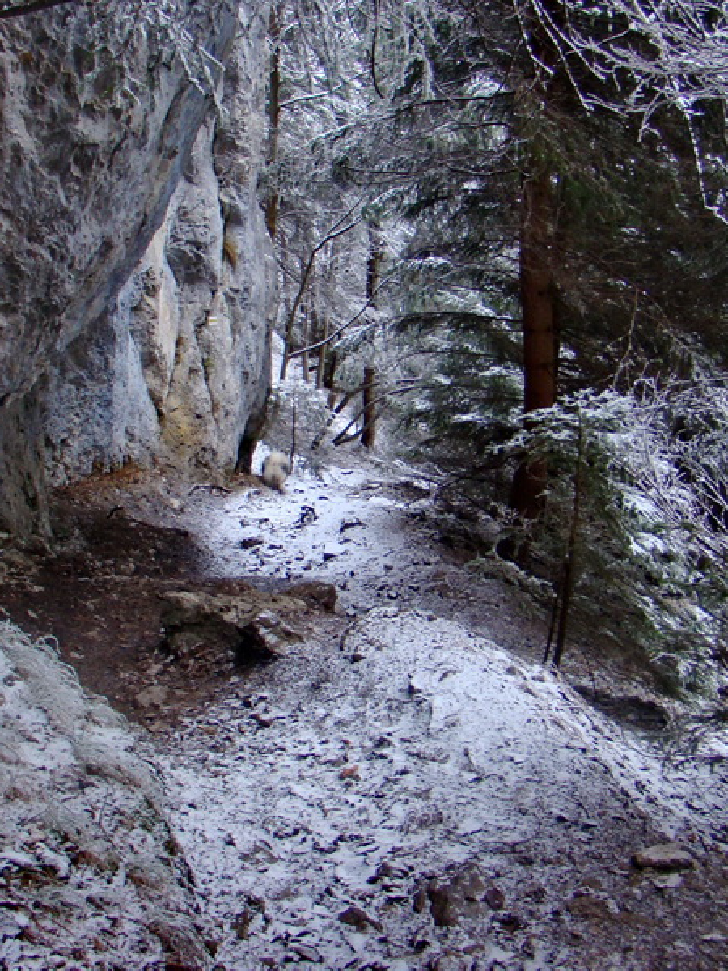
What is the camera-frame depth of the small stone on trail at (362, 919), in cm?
326.7
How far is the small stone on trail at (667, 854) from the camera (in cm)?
353.3
